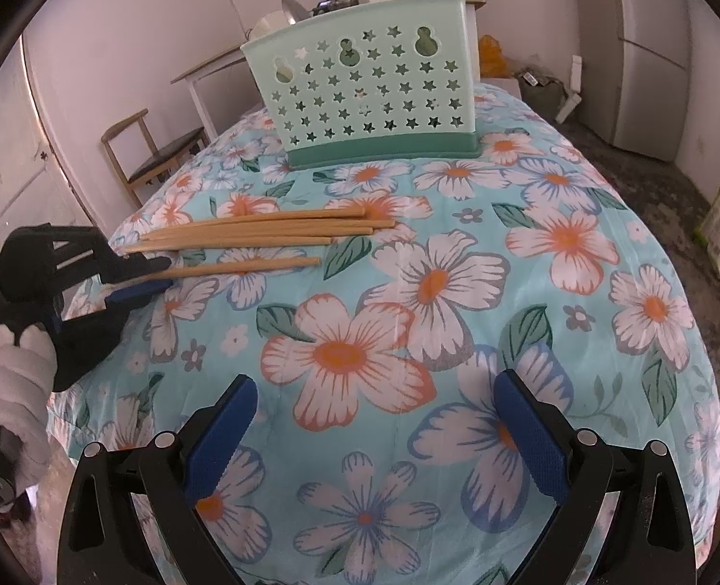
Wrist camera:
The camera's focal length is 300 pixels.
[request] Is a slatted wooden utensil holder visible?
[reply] No
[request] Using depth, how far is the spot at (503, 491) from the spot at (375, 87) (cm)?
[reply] Approximately 25.4 centimeters
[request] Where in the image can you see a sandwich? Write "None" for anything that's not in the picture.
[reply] None
